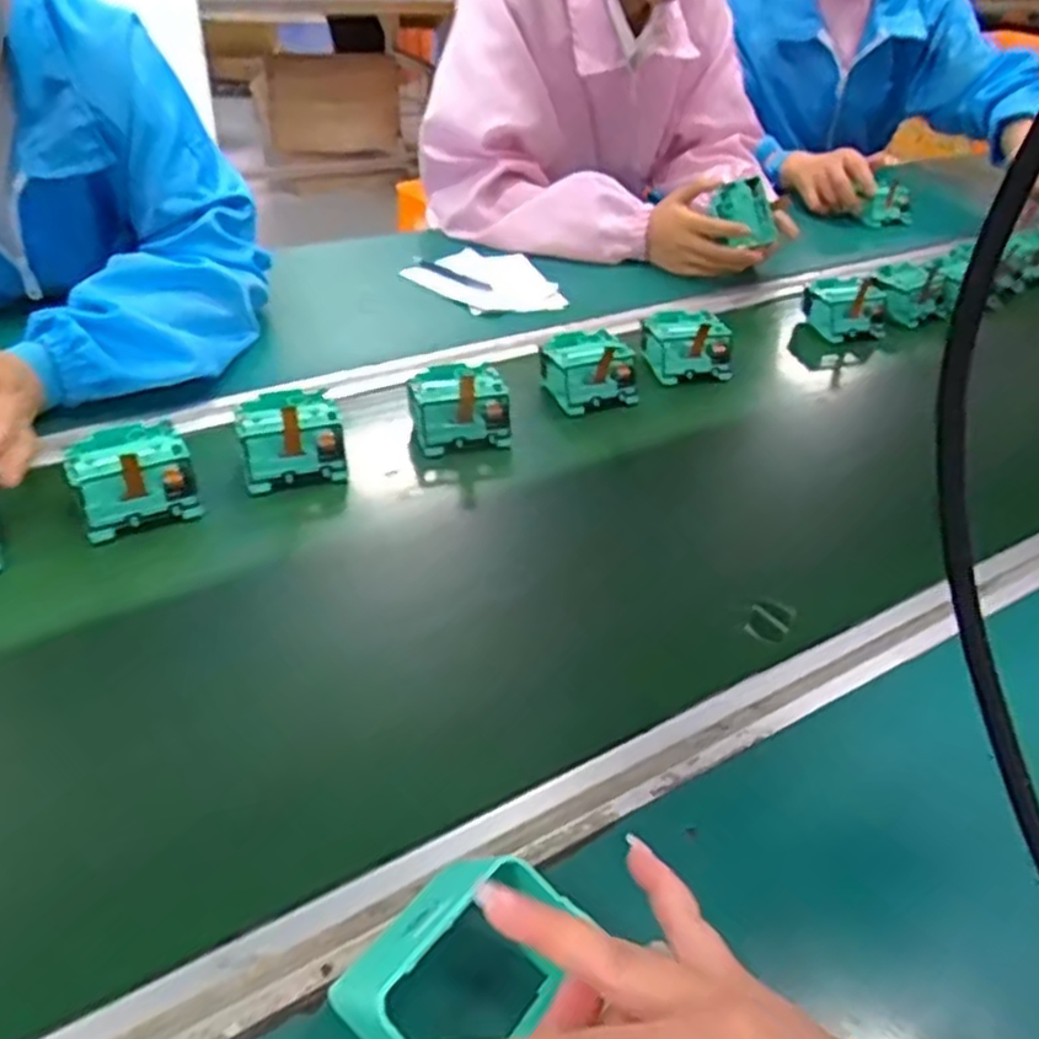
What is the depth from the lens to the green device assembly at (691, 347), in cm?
82.5
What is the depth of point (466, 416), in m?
0.69
